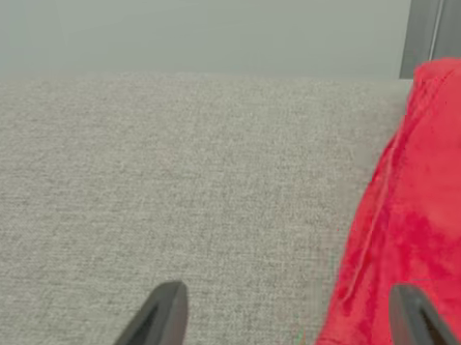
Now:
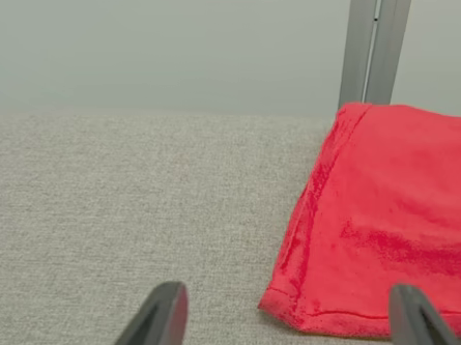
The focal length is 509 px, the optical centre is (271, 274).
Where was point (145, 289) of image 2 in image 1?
hidden
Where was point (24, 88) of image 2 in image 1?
[51, 53]
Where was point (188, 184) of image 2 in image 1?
[233, 167]
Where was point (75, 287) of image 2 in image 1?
[76, 320]
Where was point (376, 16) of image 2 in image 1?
out of view
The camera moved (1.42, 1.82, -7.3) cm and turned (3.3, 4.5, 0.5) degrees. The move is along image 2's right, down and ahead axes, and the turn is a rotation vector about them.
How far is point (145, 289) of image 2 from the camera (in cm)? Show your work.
Same point in image 1: hidden, so can't triangulate
Depth ≈ 22.7 cm
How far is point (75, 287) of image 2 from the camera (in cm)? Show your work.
Same point in image 1: (76, 320)
Lens distortion: small
With the camera's turn undone = (76, 320) rotated by (-3.3, -4.5, -0.5) degrees = (28, 354)
Shift in y = 354 - 287 = 67 px
Pixels from centre = 354 - 274 = 80 px
Depth = (focal length * move down - pixels from centre * move ahead) / shift = (509 * 1.82 - 80 * (-7.3)) / 67 = (926.38 - (-584)) / 67 = 1510.38 / 67 = 22.5 cm
